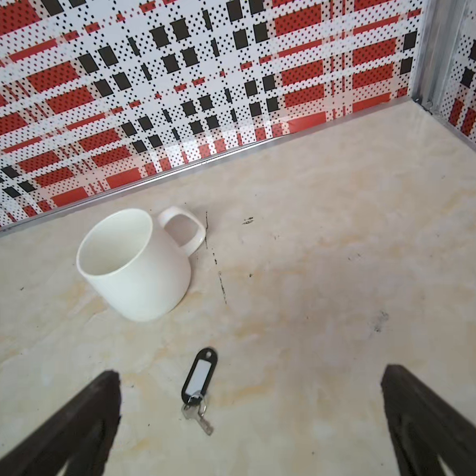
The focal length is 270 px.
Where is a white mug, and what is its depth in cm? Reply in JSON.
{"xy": [133, 262], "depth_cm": 24.5}
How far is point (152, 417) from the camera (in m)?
0.25
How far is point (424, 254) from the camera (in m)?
0.28
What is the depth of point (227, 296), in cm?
30.3
